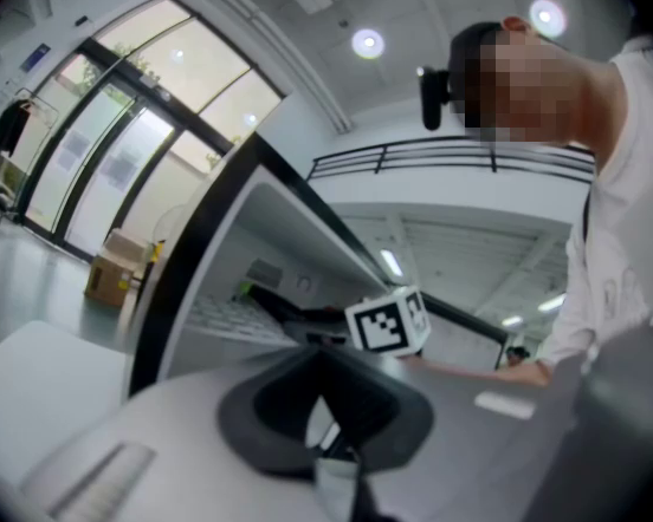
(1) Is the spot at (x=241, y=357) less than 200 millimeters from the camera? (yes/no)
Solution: No.
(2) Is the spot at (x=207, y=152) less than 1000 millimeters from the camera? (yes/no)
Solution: No.
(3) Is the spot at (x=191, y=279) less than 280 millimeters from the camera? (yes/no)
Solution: Yes.
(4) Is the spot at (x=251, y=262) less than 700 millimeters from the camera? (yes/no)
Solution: Yes.
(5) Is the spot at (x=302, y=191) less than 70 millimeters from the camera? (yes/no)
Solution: No.
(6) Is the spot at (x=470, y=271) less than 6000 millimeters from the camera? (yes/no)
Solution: Yes.
